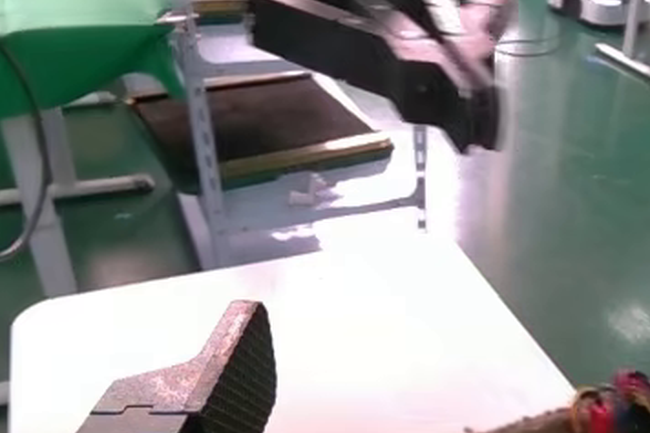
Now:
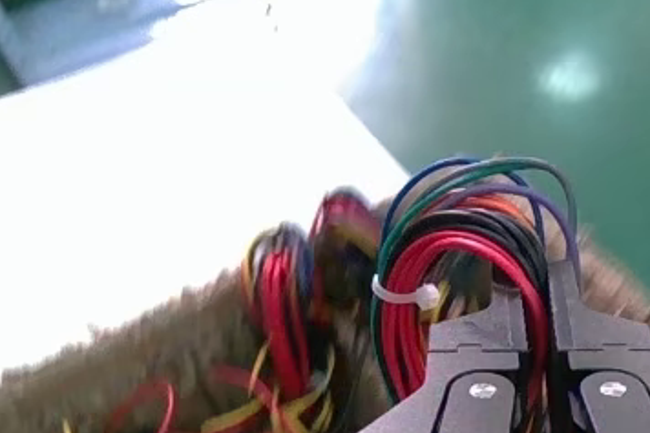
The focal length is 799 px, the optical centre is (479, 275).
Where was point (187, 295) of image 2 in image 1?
[526, 420]
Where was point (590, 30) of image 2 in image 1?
out of view
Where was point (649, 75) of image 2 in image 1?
out of view
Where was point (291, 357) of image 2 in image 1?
out of view
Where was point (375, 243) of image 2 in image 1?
out of view
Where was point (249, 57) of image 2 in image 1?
[450, 265]
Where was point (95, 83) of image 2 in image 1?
[327, 263]
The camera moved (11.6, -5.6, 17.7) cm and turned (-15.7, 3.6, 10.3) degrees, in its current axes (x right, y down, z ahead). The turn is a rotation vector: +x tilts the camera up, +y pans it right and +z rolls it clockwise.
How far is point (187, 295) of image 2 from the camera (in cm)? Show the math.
Match in image 1: (526, 420)
Lens distortion: small
Without the rotation = (526, 420) rotated by (15.7, -3.6, -10.3) degrees = (481, 194)
Disparity in x = 481 - 187 = 294 px
Pixels from centre = 481 - 479 = 2 px
Depth = (focal length · move right - pixels from centre · move ahead) / disparity = (799 · 11.6 - 2 · 17.7) / 294 = (9268.4 - 35.4) / 294 = 9233 / 294 = 31.4 cm
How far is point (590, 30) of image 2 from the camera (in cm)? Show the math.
Match in image 1: out of view, so can't triangulate
Depth ≈ 183.3 cm
